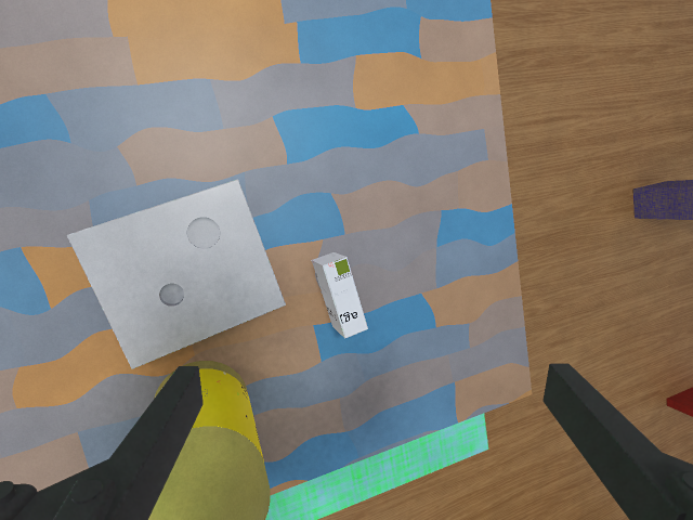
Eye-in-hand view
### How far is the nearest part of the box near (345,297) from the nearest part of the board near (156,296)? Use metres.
0.03 m

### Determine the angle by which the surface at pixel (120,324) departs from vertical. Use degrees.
90 degrees

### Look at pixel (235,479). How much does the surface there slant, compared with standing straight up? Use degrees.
30 degrees

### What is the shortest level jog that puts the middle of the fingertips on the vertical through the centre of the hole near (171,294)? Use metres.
0.06 m

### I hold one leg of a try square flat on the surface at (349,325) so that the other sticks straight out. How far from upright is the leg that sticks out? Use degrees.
2 degrees

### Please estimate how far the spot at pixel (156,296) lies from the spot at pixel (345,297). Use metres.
0.11 m

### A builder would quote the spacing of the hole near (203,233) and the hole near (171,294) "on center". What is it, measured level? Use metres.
0.04 m

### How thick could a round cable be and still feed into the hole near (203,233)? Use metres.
0.02 m

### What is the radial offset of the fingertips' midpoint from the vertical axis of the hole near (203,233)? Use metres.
0.05 m

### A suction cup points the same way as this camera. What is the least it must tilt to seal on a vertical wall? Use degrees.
70 degrees

